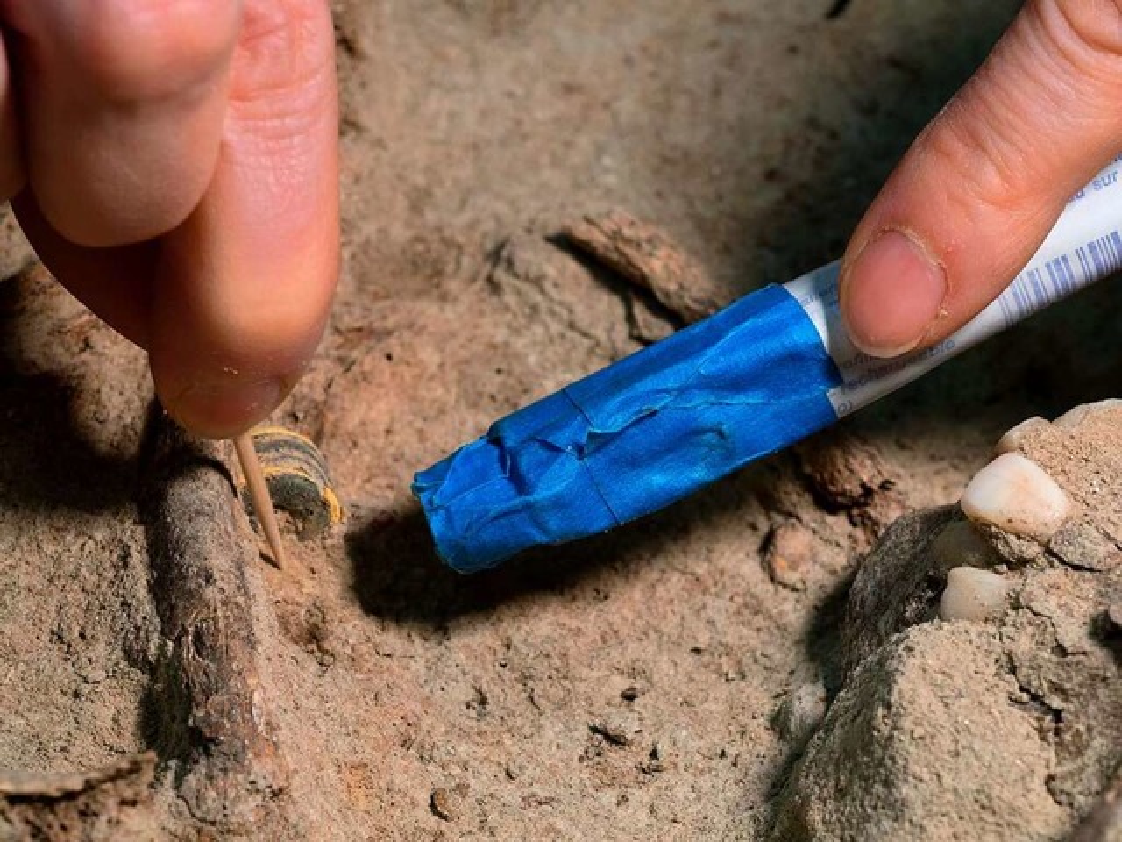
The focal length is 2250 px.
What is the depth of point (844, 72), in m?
0.312
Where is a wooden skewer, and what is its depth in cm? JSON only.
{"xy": [260, 497], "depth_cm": 23.8}
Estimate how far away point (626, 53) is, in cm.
31.7
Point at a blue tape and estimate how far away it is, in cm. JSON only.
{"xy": [635, 434], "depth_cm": 23.9}
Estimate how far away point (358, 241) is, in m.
0.289
